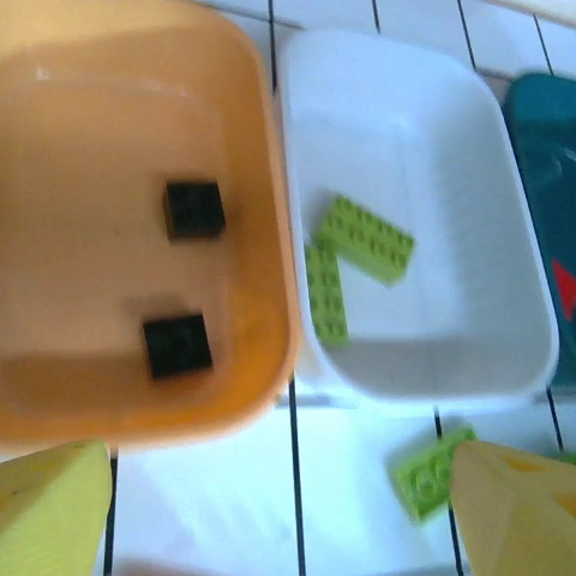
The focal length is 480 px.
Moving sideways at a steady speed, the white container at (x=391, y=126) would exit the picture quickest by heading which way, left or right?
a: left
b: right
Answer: b: right
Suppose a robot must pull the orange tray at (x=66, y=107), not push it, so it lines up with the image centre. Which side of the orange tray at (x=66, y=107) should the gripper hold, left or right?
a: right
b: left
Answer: a: right
